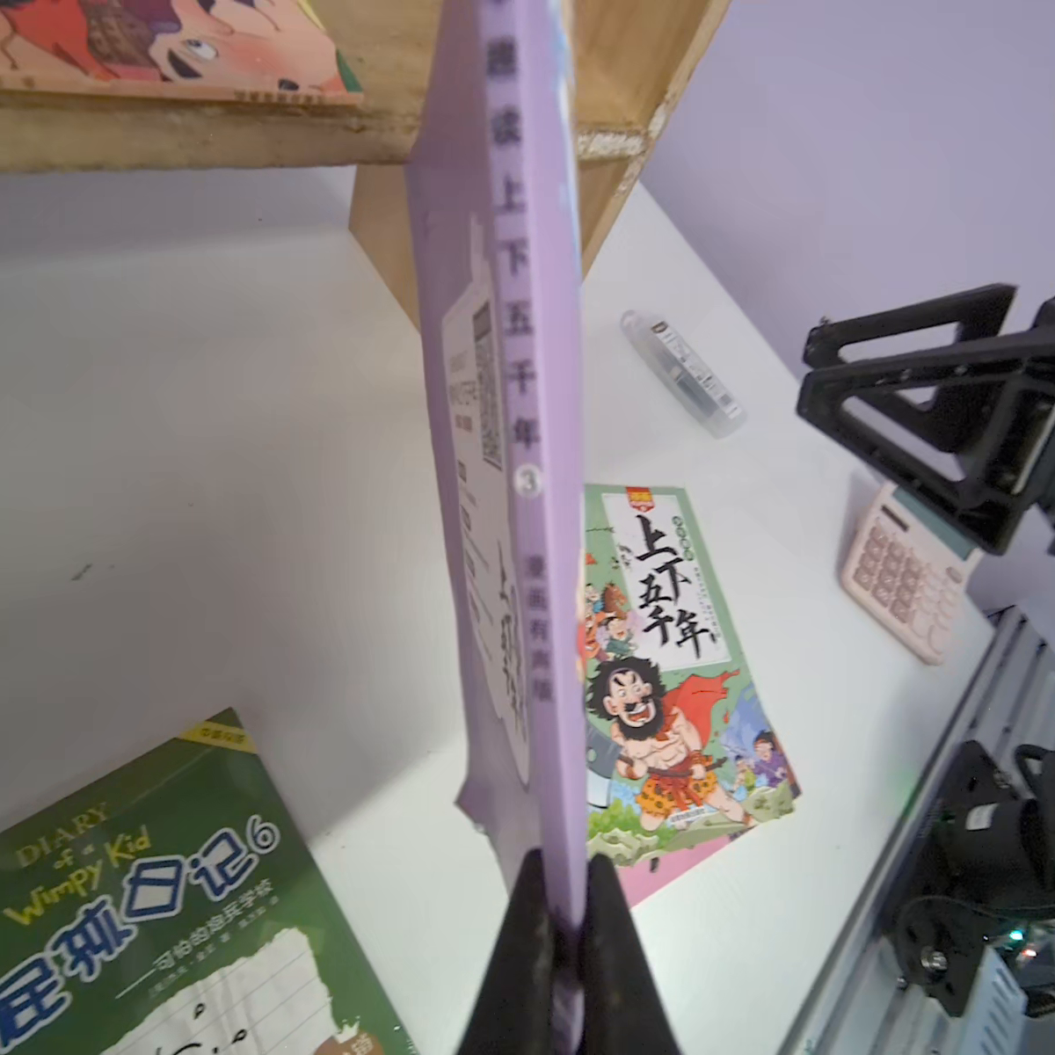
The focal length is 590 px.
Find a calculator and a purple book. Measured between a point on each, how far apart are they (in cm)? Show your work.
Calculator: at (908, 565), depth ≈ 56.6 cm
Purple book: at (492, 173), depth ≈ 5.9 cm
Offset across the image ≈ 34.2 cm
Depth offset = 56.6 − 5.9 = 50.7 cm
Distance = √(offset across the image² + depth offset²) = √(34.2² + 50.7²) = 61.2 cm
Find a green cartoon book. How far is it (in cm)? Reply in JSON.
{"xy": [691, 774], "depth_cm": 38.0}
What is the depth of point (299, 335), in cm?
40.9
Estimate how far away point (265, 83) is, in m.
0.167
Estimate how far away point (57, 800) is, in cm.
24.7
